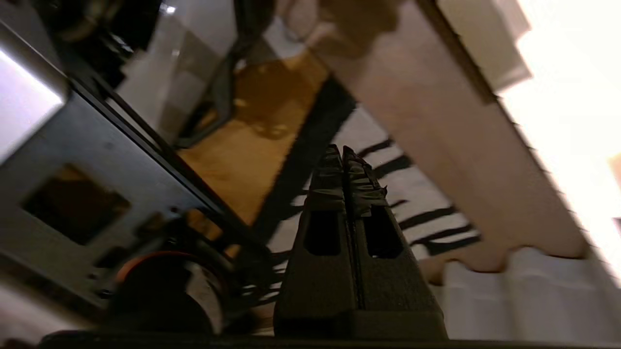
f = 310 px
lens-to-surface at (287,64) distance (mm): 600
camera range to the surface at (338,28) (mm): 553
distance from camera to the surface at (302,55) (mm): 587
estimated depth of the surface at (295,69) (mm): 604
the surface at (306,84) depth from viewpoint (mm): 618
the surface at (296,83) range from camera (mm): 618
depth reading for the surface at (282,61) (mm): 597
